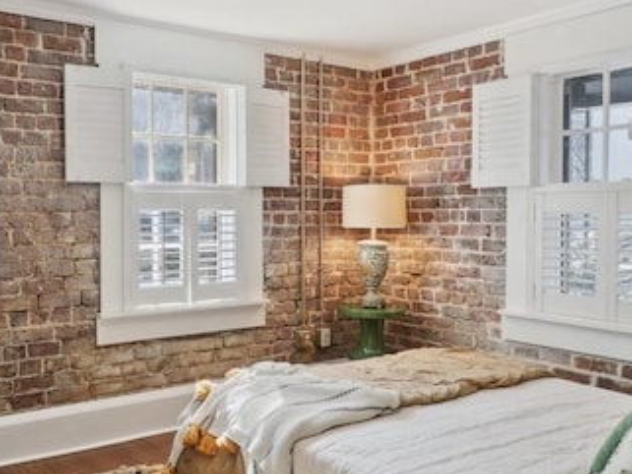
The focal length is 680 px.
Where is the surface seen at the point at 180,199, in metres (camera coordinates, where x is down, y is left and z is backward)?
(-0.24, 0.86, -4.18)

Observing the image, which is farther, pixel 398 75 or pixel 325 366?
pixel 398 75

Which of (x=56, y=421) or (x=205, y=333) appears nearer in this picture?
(x=56, y=421)

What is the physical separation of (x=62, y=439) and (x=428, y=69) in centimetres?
340

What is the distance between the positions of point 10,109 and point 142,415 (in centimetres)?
196

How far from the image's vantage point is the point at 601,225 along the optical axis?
161 inches

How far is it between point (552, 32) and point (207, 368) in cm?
288

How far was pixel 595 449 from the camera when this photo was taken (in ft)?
7.95

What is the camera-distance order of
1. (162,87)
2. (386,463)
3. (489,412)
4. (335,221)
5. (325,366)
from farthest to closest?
(335,221) > (162,87) > (325,366) > (489,412) > (386,463)

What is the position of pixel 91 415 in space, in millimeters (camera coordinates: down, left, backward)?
(1034, 1292, -3747)

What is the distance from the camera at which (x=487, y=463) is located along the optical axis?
2.24 metres

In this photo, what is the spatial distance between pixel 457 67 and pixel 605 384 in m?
2.12

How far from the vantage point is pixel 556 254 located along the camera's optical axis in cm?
427

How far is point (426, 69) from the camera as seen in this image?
4897mm

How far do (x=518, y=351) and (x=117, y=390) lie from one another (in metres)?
2.46

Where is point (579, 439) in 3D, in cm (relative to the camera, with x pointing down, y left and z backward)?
(69, -87, -252)

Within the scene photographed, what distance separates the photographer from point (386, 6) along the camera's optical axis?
392 centimetres

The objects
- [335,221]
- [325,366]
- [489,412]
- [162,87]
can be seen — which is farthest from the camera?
[335,221]

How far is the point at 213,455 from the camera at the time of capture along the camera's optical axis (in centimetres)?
266

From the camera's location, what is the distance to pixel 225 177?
4474 mm

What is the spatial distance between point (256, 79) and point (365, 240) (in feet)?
4.66

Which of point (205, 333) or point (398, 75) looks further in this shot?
point (398, 75)

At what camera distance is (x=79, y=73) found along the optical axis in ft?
12.1
